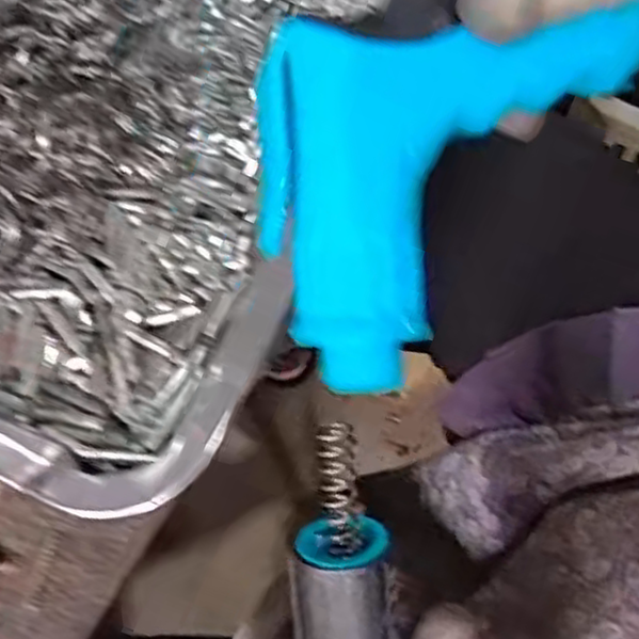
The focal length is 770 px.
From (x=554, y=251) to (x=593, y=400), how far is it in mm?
122

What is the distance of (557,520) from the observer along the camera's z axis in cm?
36.5

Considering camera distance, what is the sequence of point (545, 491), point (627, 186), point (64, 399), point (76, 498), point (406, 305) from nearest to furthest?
point (406, 305), point (76, 498), point (64, 399), point (545, 491), point (627, 186)

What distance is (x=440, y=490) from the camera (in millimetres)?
475

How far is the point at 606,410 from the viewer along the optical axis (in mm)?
403

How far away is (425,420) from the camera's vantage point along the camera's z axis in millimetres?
865

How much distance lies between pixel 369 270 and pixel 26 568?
0.167m

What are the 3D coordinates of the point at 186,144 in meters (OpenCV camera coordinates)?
(-0.054, -0.072, 0.322)

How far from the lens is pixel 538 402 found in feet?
1.424

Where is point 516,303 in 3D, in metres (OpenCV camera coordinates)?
(0.132, -0.010, 0.508)

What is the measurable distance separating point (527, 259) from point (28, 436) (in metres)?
0.343

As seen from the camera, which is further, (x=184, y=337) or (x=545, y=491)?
(x=545, y=491)

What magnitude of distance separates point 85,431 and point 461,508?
0.256m

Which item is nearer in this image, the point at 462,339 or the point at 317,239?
the point at 317,239

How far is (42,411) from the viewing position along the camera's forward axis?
274 mm

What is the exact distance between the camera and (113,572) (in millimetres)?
263

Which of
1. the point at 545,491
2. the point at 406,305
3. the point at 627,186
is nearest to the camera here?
the point at 406,305

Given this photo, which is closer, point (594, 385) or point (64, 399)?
point (64, 399)

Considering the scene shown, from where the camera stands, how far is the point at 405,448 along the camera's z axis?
86.2cm

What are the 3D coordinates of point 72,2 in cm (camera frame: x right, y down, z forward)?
(-10.0, -12.8, 32.1)

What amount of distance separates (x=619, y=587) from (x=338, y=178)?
22.2 cm

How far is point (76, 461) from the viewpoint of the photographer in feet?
0.838

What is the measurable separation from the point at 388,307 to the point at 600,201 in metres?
0.346
